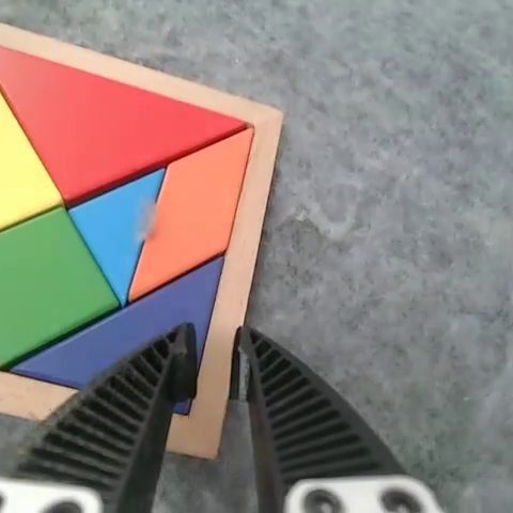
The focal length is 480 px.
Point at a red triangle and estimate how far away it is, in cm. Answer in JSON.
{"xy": [99, 130], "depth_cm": 15.6}
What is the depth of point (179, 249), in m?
0.148
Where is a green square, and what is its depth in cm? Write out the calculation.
Pixel: (31, 283)
Edge pixels: (3, 231), (58, 337)
Size in pixels = √((58 - 3)² + (337 - 231)²) = 119 px
Physical size ≈ 3.5 cm
Depth = focal length · physical size / size in pixels = 480 · 3.5 / 119 = 14.1 cm
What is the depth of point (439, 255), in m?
0.177
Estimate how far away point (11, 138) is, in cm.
14.9
